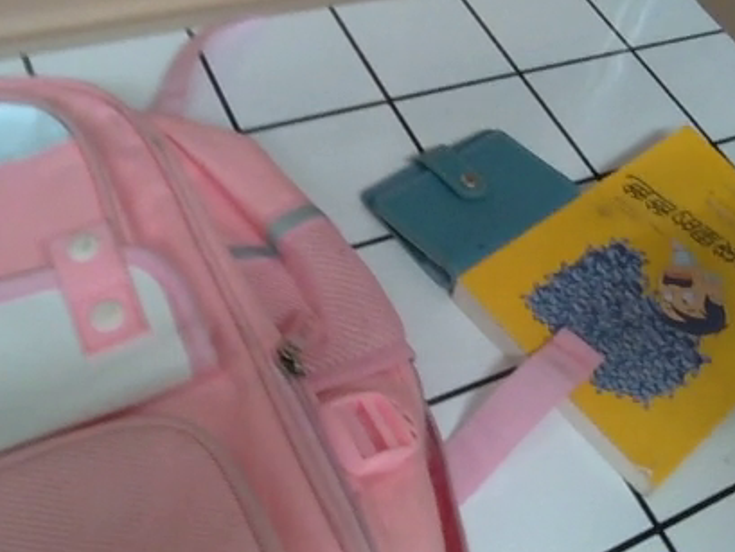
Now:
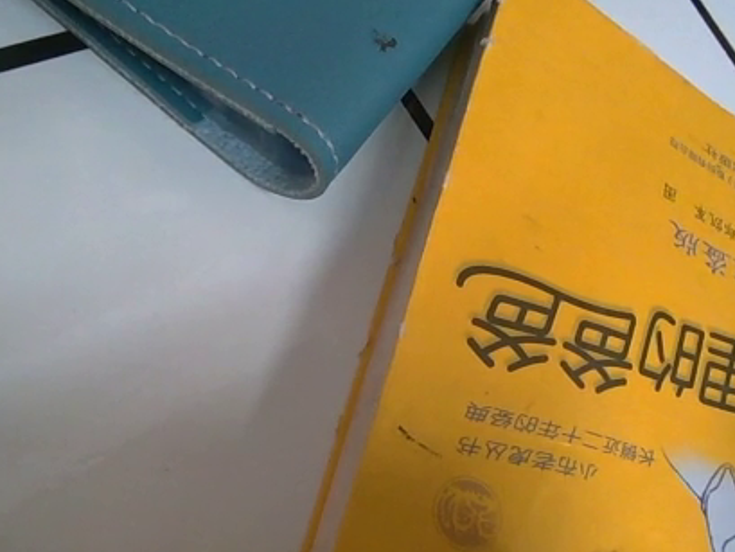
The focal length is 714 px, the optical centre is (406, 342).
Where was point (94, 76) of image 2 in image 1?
[390, 250]
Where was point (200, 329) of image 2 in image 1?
[413, 317]
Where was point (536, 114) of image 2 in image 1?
[522, 258]
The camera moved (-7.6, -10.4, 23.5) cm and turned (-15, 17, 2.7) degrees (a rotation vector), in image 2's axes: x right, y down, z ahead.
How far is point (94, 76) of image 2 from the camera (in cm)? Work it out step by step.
Match in image 1: (390, 250)
Lens distortion: small
With the camera's turn undone = (390, 250) rotated by (15, -17, -2.7) degrees = (149, 42)
Parallax in x = 149 - 94 = 55 px
Pixels from centre = 149 - 406 = -257 px
Depth = (focal length * move right - pixels from centre * move ahead) / parallax = (714 * (-7.6) - (-257) * 23.5) / 55 = (-5426.4 - (-6039.5)) / 55 = 613.1 / 55 = 11.1 cm
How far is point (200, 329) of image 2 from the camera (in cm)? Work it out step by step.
Match in image 1: (413, 317)
Lens distortion: small
With the camera's turn undone = (413, 317) rotated by (15, -17, -2.7) degrees = (183, 122)
Parallax in y = 122 - 329 = -207 px
Pixels from centre = 122 - 342 = -220 px
Depth = (focal length * move down - pixels from centre * move ahead) / parallax = (714 * (-10.4) - (-220) * 23.5) / (-207) = (-7425.6 - (-5170)) / (-207) = -2255.6 / (-207) = 10.9 cm
